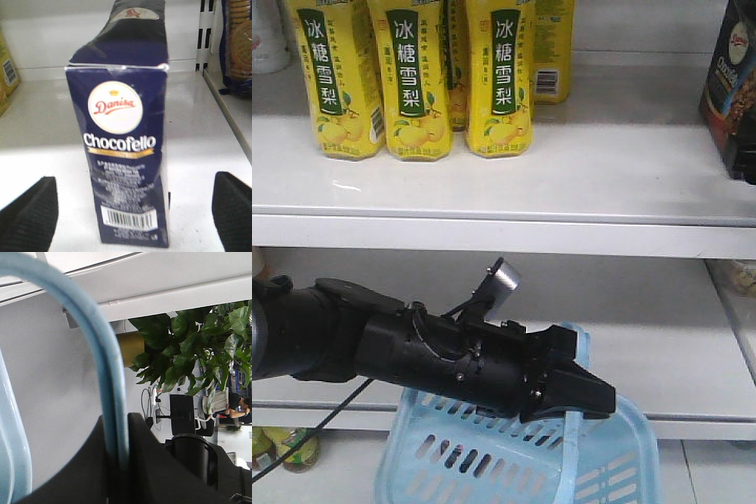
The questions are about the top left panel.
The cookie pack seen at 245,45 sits 251 mm from the gripper's fingertips.
